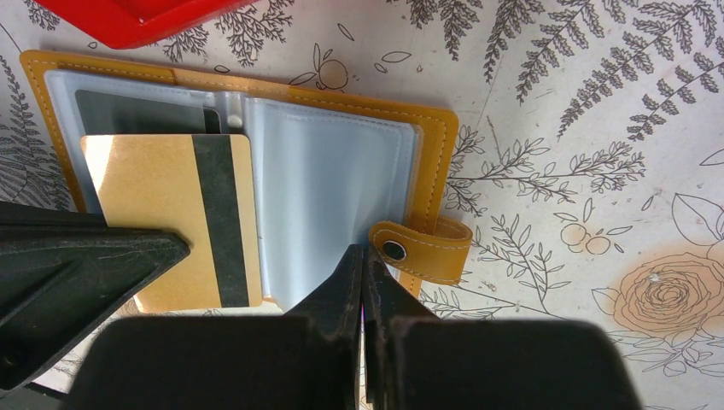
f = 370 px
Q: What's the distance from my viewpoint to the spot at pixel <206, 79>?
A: around 13.0 centimetres
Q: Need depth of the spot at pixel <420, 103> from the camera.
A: around 12.5 centimetres
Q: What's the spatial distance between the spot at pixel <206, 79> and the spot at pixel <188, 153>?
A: around 2.7 centimetres
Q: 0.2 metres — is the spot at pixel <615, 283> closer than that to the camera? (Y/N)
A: Y
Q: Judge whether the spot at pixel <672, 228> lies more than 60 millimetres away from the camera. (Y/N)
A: Y
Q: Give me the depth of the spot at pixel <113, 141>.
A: around 12.5 centimetres
